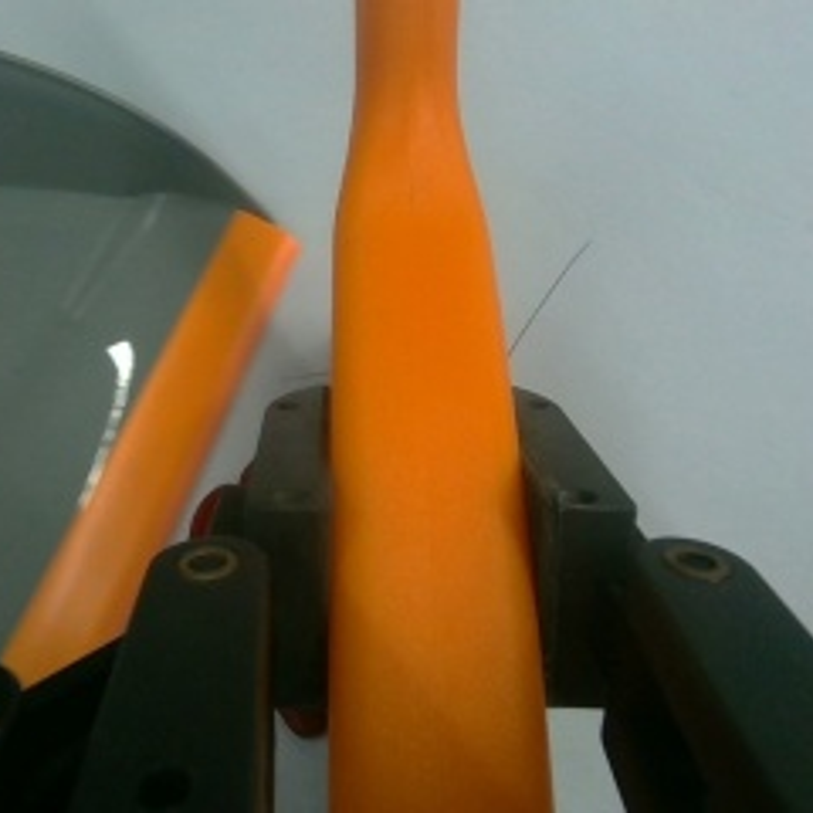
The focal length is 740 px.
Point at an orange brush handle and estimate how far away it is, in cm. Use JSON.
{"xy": [438, 702], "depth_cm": 7.3}
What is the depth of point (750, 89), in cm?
22.3
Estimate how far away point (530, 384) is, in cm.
16.9
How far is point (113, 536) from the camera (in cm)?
13.9
